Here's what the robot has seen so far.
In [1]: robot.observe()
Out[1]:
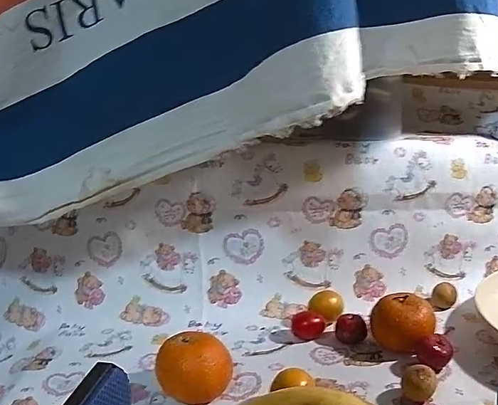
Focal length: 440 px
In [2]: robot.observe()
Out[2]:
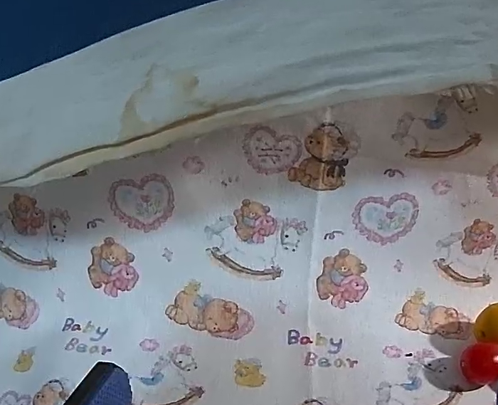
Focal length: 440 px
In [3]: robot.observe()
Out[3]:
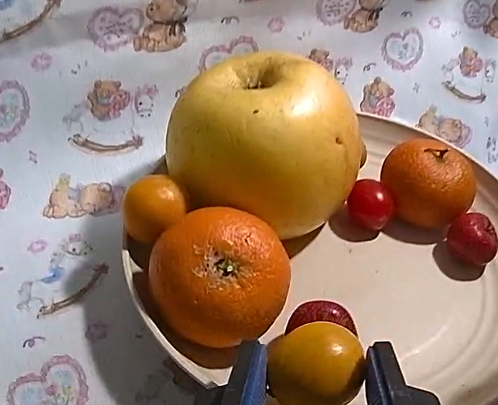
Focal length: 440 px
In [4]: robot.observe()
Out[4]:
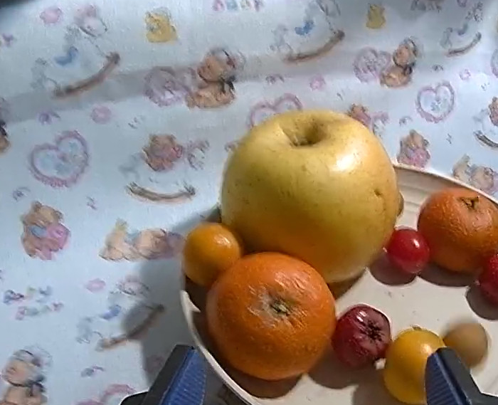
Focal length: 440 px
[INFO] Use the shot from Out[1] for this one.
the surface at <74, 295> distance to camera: 39.5cm
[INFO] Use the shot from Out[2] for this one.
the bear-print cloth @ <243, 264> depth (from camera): 24.1cm
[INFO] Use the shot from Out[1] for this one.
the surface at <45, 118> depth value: 32.6cm
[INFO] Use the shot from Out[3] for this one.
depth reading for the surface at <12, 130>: 20.9cm
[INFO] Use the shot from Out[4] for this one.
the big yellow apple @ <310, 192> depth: 17.3cm
